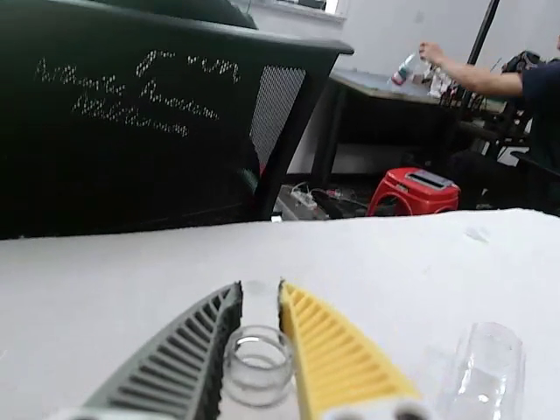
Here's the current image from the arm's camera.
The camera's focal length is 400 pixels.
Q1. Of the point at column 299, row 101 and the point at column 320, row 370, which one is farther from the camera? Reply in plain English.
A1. Probably the point at column 299, row 101.

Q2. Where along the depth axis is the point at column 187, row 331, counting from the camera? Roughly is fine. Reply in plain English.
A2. Roughly 10 cm.

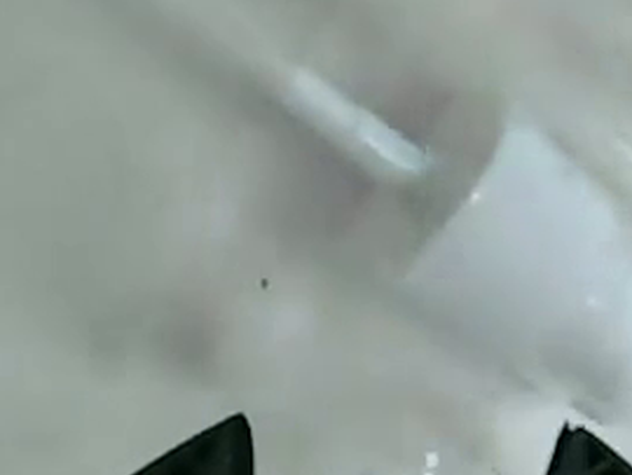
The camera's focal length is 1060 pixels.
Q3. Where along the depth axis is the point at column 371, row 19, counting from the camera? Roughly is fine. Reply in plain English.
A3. Roughly 12 cm.

